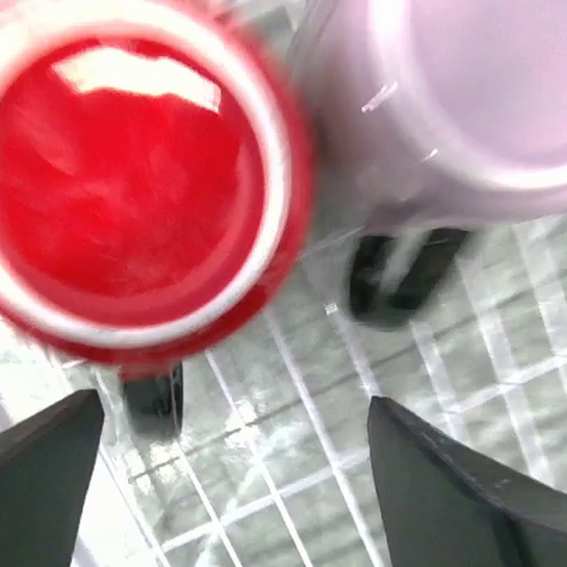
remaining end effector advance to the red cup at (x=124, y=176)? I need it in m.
0.029
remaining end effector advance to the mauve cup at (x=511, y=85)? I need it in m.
0.050
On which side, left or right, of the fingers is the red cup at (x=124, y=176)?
left
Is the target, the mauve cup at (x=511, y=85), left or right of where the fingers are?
right
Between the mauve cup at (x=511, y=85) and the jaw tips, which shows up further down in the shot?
the jaw tips
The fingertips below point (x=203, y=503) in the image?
no
